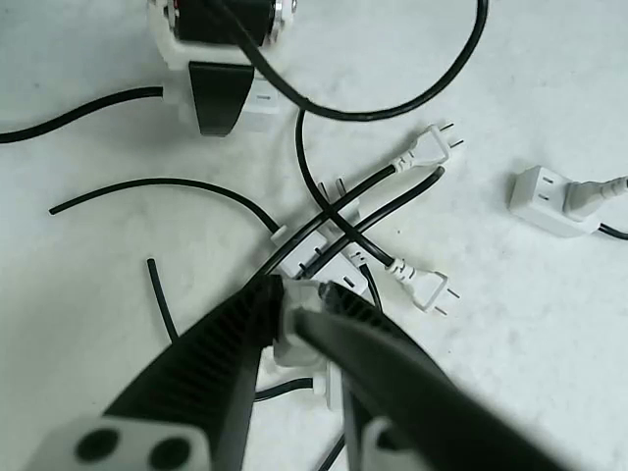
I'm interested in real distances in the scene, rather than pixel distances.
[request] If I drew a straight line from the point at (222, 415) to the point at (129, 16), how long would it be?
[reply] Approx. 10.3 inches
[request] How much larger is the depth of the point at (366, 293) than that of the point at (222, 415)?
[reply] Approx. 6.5 inches
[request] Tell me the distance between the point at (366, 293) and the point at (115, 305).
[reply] Approx. 5.2 inches
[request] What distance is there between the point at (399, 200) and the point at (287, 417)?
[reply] Approx. 5.2 inches
